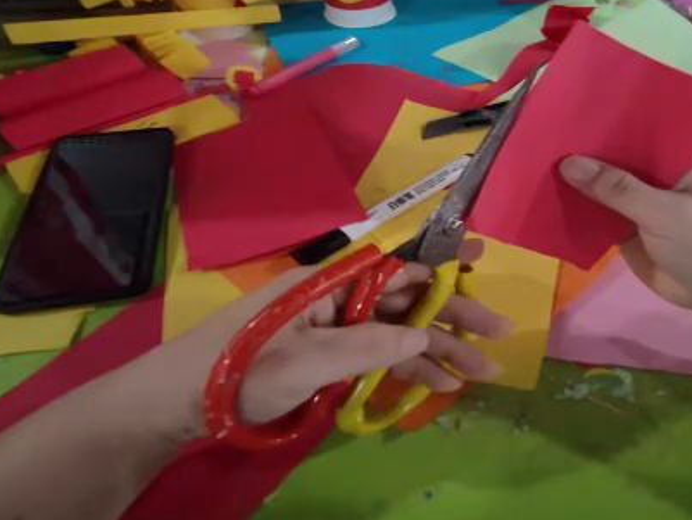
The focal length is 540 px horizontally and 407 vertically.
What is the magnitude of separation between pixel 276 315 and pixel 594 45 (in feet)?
0.565

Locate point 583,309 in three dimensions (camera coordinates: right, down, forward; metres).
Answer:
(0.124, 0.034, 0.275)

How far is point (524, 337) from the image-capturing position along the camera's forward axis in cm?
25.8

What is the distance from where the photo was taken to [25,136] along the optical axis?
399 millimetres

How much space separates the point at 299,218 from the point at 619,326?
193 millimetres

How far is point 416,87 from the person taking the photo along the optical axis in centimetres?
39.9

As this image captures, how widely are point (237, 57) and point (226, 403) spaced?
426mm

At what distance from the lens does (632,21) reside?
0.362 metres

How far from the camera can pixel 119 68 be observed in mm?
410

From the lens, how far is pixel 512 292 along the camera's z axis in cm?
28.2

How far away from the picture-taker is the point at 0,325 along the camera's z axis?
323 millimetres

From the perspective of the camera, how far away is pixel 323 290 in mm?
181

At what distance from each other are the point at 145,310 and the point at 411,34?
14.52 inches

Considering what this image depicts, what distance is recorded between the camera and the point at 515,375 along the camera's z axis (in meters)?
0.247

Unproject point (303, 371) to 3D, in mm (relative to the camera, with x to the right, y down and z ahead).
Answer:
(-11, 45, 186)

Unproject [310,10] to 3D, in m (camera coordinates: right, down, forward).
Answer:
(-0.037, -0.328, 0.505)

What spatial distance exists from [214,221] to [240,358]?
185mm
